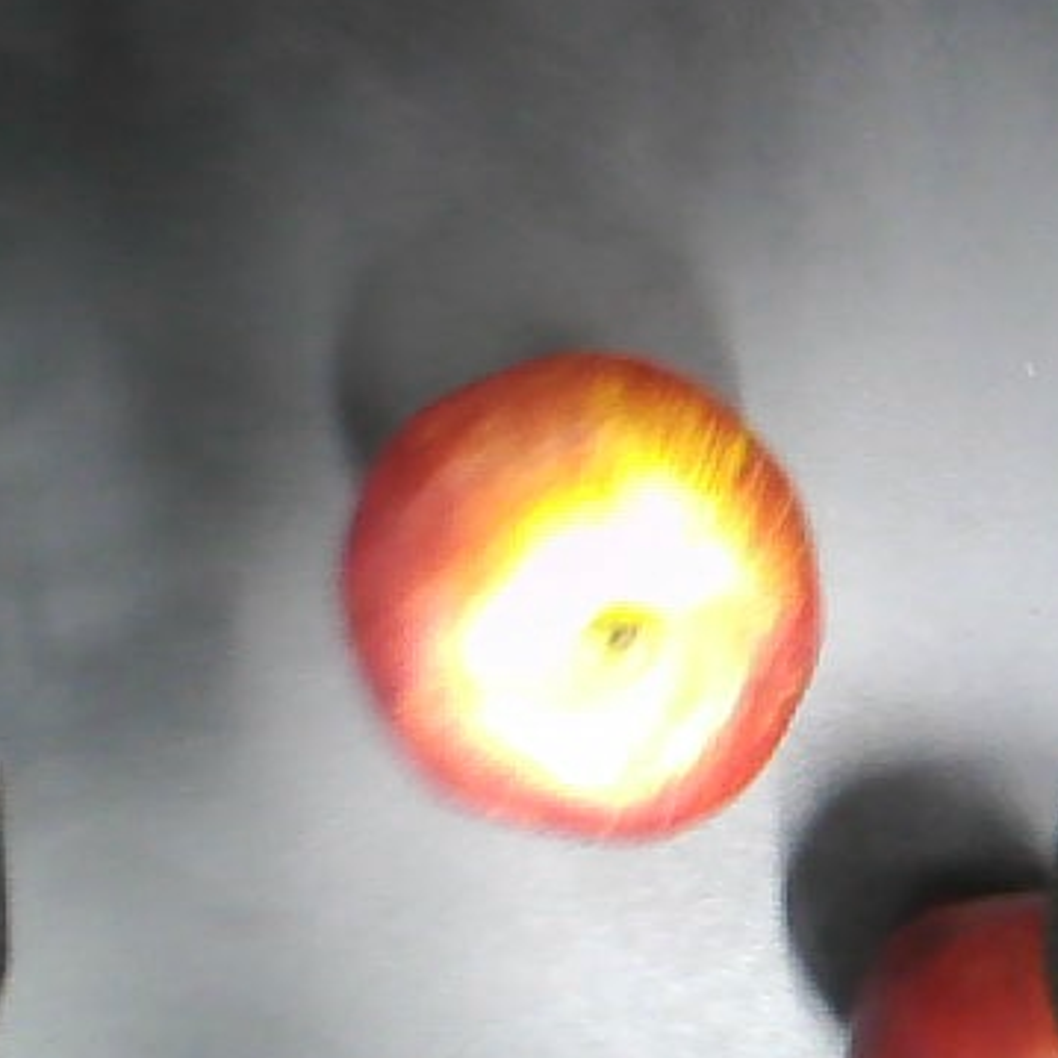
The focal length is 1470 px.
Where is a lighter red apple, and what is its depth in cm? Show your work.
Position in the image: (582, 599)
Edges: (580, 355), (580, 832)
Size in the image = 832 - 355 = 477 px
True size ≈ 6.5 cm
Depth = focal length · true size / size in the image = 1470 · 6.5 / 477 = 20.0 cm
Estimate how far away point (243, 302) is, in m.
0.27
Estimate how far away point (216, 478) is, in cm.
27.1
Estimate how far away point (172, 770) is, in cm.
28.1
